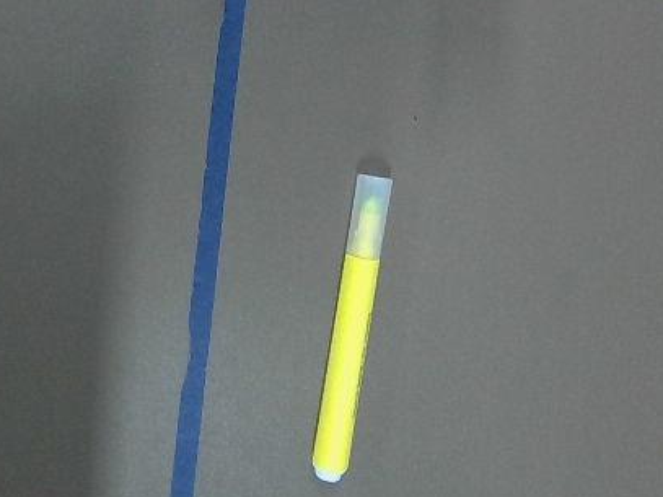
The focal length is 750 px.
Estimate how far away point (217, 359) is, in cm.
33.2
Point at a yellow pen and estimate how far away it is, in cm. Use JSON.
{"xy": [352, 356], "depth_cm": 33.6}
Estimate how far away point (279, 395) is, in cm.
33.5
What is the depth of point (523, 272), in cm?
34.2
